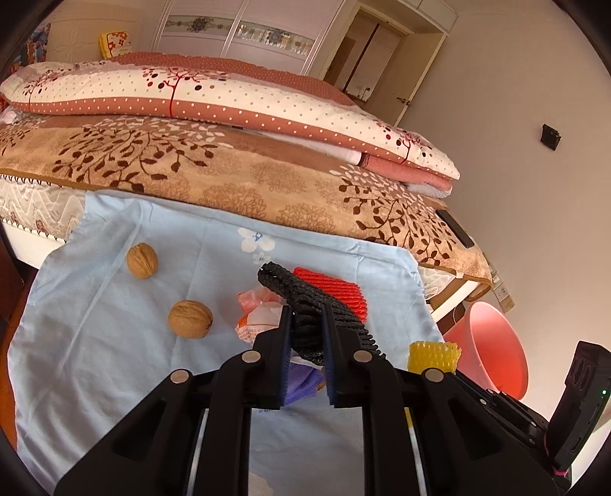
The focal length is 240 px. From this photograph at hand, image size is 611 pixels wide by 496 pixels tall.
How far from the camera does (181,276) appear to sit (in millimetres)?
220

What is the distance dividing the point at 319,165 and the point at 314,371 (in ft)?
1.434

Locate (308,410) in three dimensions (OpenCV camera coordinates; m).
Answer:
(0.002, 0.140, 0.173)

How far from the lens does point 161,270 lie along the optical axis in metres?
0.212

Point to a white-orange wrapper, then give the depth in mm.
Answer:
[259, 316], 183 mm

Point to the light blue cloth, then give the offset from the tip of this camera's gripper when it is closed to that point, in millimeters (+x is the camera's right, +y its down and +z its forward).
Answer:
(114, 335), offset (-167, 39, 14)

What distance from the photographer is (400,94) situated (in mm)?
2126

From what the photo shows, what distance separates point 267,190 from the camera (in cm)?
37.3

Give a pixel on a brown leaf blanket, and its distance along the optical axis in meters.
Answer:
(229, 171), 0.376 meters

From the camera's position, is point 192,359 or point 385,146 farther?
point 385,146

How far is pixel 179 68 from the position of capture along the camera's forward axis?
39.7cm

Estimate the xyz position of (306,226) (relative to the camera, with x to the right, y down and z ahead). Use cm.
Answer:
(0.1, -4.1, 38.6)

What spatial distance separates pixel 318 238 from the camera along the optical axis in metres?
0.333

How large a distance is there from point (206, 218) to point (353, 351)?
244mm

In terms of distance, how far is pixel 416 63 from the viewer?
183.4 centimetres

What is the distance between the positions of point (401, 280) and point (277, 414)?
0.274 metres

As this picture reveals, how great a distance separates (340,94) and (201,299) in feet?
4.807

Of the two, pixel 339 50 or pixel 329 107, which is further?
pixel 339 50

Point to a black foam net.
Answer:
(309, 309)

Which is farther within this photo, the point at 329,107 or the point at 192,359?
the point at 329,107

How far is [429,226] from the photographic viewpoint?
533mm
